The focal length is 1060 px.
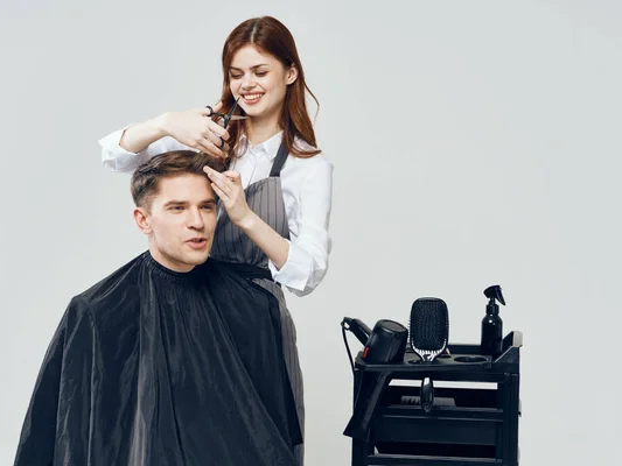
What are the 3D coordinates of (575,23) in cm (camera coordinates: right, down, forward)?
(98, -78, 393)

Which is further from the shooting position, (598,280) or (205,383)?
(598,280)

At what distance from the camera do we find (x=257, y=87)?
2.59m

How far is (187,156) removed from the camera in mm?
2444

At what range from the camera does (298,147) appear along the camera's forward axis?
2.66 meters

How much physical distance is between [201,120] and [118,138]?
258 millimetres

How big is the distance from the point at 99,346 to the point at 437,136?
200 centimetres

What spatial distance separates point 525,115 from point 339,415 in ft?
4.32

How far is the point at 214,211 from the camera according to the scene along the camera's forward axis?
2.46 m

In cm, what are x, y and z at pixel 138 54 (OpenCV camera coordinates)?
(-68, -70, 417)

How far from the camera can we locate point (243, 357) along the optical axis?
2466 mm

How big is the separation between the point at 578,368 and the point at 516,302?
35 centimetres

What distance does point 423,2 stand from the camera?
4.00 meters

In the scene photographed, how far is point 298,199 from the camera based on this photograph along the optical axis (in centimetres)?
261

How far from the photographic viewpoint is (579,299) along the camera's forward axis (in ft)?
13.2

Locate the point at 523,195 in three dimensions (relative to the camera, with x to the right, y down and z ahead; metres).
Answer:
(0.79, -0.14, 3.97)

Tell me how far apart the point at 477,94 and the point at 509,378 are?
174cm

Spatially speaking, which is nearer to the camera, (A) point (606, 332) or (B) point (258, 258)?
(B) point (258, 258)

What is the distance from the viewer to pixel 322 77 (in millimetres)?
4008

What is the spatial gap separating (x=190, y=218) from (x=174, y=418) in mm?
445

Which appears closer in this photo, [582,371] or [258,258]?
[258,258]
